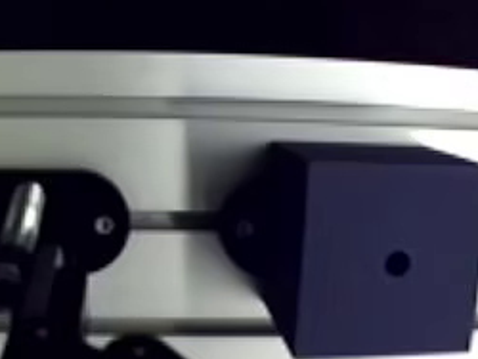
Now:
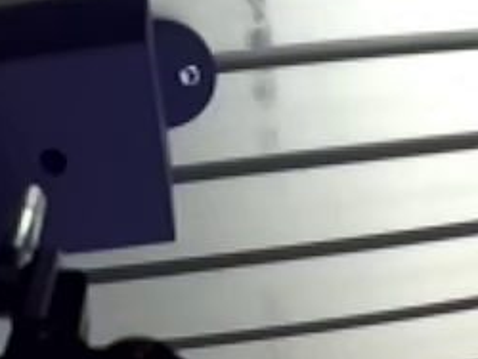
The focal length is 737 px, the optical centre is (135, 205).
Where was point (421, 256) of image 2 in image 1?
out of view
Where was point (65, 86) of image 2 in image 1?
[426, 196]
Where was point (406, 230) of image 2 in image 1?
out of view
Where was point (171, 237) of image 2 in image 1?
[466, 349]
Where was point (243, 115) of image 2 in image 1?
hidden
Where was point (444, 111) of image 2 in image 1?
out of view
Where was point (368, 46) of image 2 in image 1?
out of view
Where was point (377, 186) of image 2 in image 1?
out of view
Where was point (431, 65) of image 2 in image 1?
out of view
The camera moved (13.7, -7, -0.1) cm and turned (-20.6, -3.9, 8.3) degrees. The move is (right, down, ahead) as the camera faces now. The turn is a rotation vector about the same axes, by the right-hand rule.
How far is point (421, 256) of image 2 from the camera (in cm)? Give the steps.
Match in image 1: out of view, so can't triangulate
Estimated depth ≈ 34.8 cm
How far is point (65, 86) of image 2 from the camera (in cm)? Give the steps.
Match in image 1: (426, 196)
Lens distortion: too large to triangulate
Estimated depth ≈ 22.7 cm
